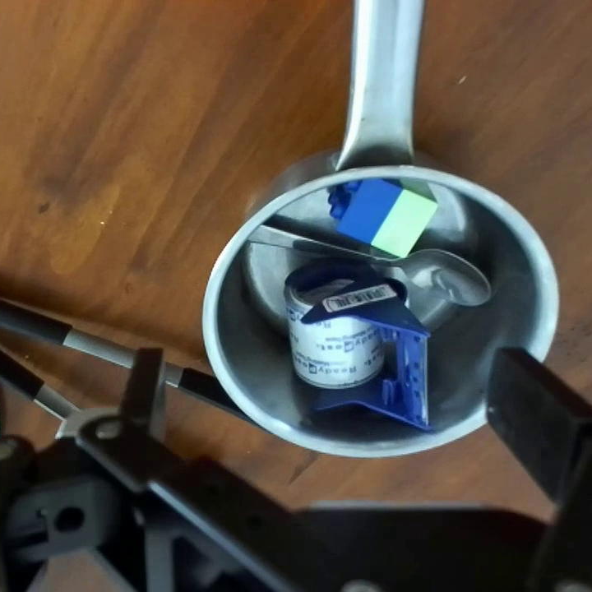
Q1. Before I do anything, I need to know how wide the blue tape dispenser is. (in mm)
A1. 68mm

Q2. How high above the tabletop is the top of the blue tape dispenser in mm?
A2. 78mm

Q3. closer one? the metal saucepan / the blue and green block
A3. The blue and green block

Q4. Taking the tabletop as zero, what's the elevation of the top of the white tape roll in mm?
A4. 61mm

